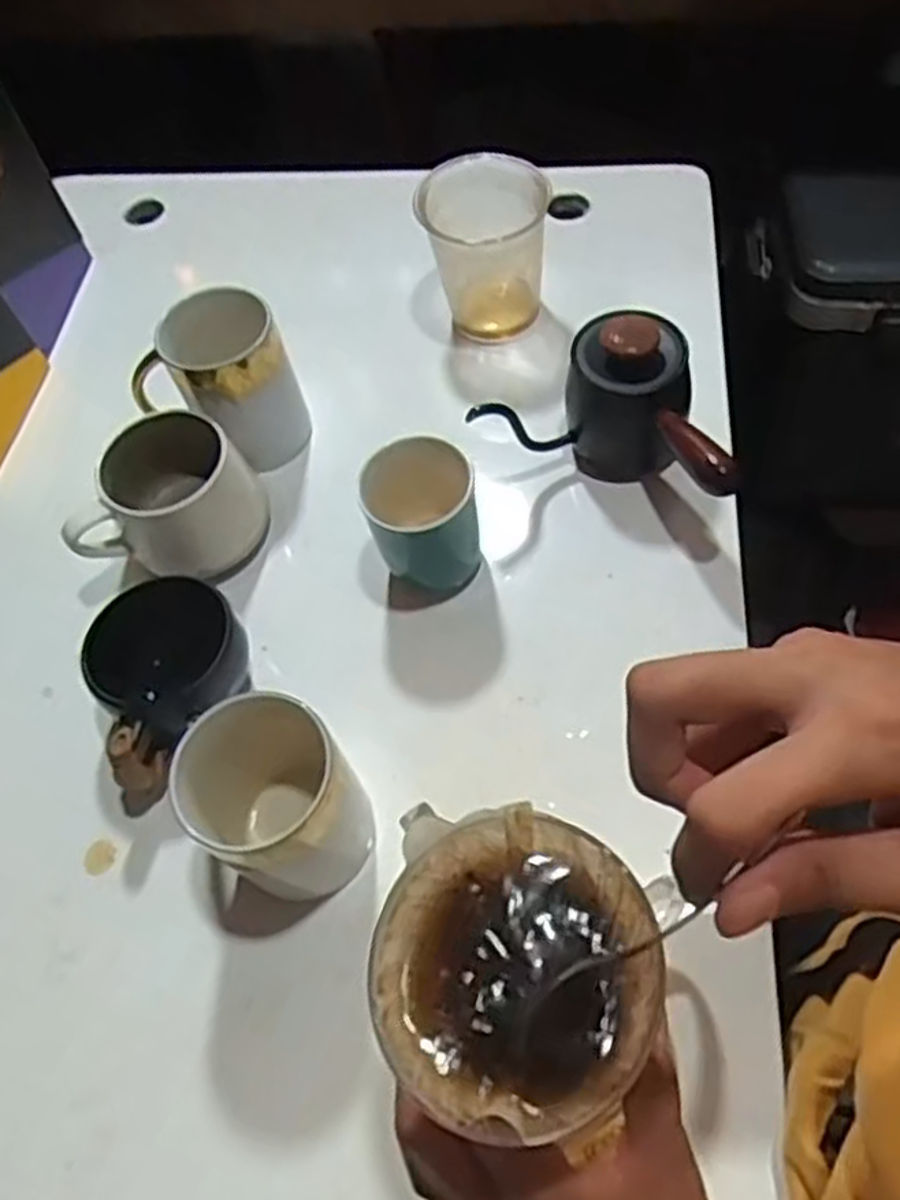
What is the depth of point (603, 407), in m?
0.53
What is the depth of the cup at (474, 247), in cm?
65.4
